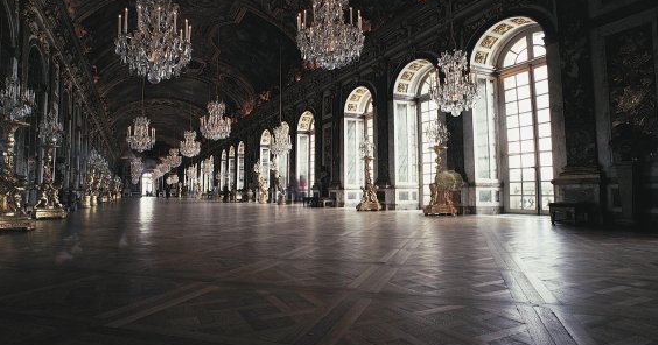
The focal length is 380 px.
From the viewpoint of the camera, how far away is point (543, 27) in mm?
8074

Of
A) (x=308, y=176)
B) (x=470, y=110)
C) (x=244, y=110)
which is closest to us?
(x=470, y=110)

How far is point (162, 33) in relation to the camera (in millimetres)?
7092

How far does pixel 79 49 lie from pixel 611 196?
57.6 ft

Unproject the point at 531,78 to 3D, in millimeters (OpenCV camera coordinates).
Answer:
(4895, -2272, 9293)

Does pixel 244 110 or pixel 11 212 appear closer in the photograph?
pixel 11 212

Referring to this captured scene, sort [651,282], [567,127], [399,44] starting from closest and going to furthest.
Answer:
[651,282] < [567,127] < [399,44]

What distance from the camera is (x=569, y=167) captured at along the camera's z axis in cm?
734

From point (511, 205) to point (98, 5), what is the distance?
15.2m

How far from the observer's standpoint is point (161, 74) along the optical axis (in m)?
7.27

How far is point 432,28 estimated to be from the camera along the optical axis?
423 inches

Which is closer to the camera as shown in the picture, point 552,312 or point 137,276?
point 552,312

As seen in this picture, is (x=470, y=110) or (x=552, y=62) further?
(x=470, y=110)

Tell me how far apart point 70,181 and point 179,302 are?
49.3ft

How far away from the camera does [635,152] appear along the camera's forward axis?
609cm

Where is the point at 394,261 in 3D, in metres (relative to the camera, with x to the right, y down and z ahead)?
(0.52, 0.71, 3.03)

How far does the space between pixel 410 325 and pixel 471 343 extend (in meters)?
0.26

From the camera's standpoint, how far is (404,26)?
11.6 metres

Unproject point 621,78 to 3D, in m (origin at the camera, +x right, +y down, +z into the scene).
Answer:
(5.03, -1.62, 6.62)

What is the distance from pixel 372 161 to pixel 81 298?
468 inches

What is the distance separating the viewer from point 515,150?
9610mm

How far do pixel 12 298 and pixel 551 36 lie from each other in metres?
9.21

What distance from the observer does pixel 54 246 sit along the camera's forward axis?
12.4ft
